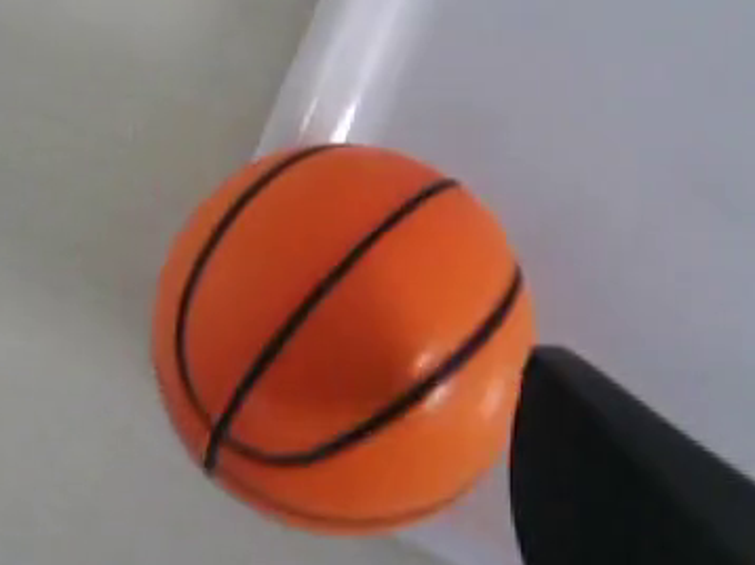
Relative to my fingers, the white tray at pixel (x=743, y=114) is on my right.
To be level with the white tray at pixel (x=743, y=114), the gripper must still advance 7cm.
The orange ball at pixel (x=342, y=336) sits 3cm from the gripper's fingertips.
